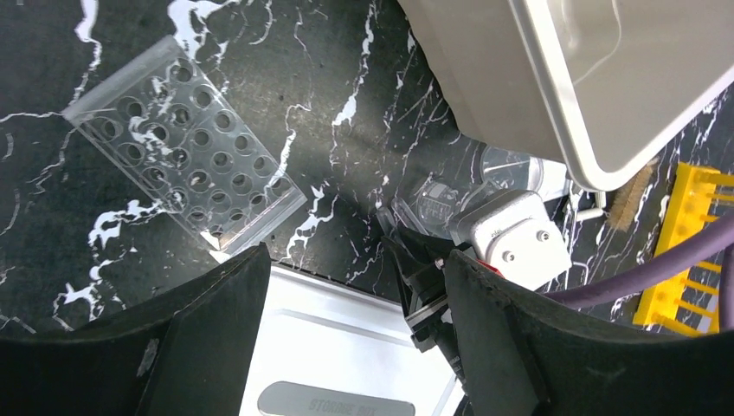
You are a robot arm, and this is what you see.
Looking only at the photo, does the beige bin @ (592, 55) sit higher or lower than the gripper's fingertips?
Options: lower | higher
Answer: higher
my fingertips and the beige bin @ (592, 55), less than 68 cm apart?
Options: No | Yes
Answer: Yes
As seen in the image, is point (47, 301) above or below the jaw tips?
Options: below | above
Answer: below
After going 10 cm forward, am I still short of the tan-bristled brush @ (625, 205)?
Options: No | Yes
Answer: Yes
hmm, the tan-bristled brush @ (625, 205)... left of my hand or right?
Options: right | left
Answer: right
